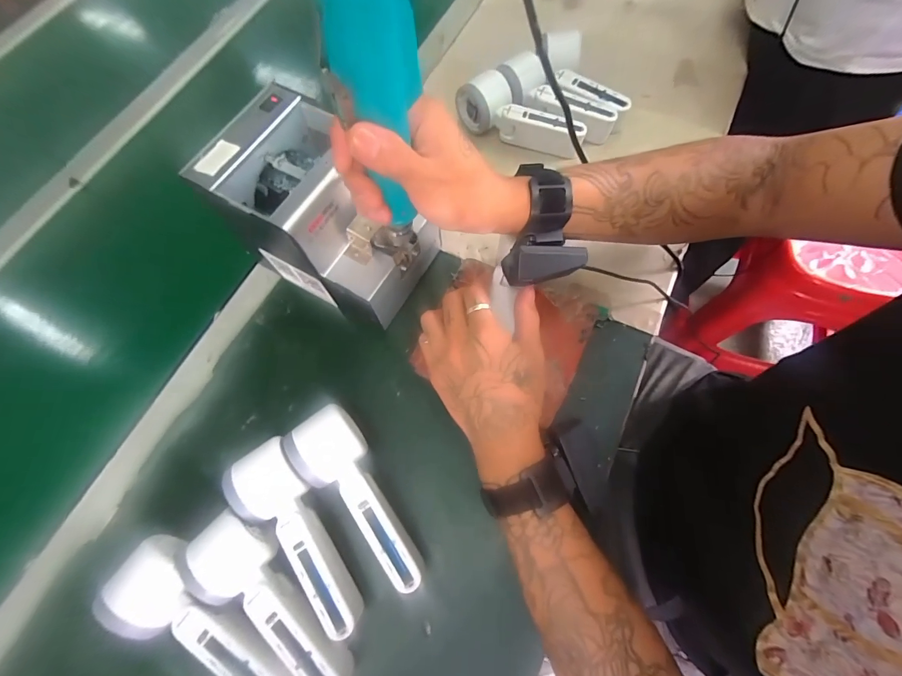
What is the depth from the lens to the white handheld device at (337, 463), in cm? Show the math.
Opposite edges: (300, 423), (420, 583)
True size across the line of sight ≈ 17.8 cm
Apparent size = √((420 - 300)² + (583 - 423)²) = 200 px
Focal length ≈ 380 px
Distance = focal length × true size / apparent size = 380 × 17.8 / 200 = 33.8 cm
